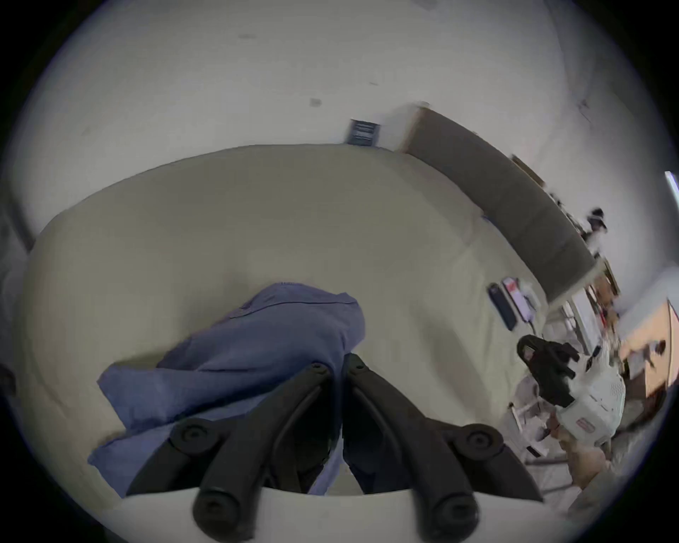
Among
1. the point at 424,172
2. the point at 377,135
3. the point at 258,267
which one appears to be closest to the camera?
the point at 258,267

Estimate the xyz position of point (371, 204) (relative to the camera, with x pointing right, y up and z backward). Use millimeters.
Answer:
(90, 193, -545)

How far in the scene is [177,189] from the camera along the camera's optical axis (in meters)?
0.414

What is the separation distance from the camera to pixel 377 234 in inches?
18.57

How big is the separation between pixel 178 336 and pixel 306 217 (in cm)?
35.2

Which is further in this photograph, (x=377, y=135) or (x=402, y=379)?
(x=377, y=135)

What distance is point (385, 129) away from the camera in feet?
3.054

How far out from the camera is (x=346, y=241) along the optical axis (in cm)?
42.9

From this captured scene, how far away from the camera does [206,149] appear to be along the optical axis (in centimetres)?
59.1

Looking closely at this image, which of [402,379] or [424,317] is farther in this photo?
[424,317]

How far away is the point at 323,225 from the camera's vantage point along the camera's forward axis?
44.4 cm

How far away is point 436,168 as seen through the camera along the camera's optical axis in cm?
84.3

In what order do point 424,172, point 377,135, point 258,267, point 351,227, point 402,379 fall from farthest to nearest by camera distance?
point 377,135
point 424,172
point 351,227
point 258,267
point 402,379

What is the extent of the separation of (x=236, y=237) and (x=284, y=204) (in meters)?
0.151

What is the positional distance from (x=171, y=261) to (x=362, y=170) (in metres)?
0.664

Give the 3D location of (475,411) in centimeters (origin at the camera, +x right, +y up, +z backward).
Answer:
(26.7, -27.5, -27.3)

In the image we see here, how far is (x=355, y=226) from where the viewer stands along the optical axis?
0.467 m

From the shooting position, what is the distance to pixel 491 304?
45.4cm

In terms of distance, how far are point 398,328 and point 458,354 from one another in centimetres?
15.0

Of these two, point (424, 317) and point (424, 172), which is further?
point (424, 172)

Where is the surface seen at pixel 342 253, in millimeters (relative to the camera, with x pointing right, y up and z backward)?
(5, 38, -407)

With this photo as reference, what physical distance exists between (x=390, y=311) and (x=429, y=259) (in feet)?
0.674

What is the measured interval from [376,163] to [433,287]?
23.89 inches
